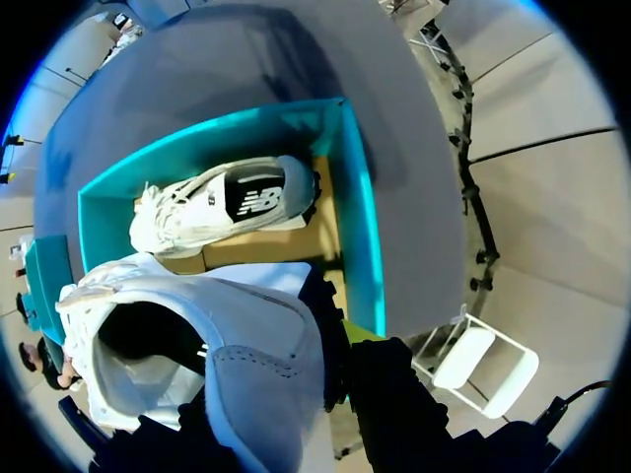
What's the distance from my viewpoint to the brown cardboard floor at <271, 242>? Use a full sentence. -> The distance from the camera to the brown cardboard floor at <271, 242> comes out to 294 mm.
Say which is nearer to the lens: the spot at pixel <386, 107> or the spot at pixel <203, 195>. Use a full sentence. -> In the comparison between the spot at pixel <386, 107> and the spot at pixel <203, 195>, the closer to the camera is the spot at pixel <203, 195>.
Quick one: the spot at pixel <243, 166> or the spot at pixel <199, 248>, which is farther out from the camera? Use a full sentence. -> Of the spot at pixel <199, 248> and the spot at pixel <243, 166>, the camera is farther from the spot at pixel <199, 248>.
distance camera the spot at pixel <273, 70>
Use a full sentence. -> The distance from the camera to the spot at pixel <273, 70> comes out to 272 mm.
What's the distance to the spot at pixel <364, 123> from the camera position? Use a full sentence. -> Measured from the camera, the spot at pixel <364, 123> is 289 mm away.
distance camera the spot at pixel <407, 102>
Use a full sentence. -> Relative to the camera, the spot at pixel <407, 102> sits at a depth of 288 mm.
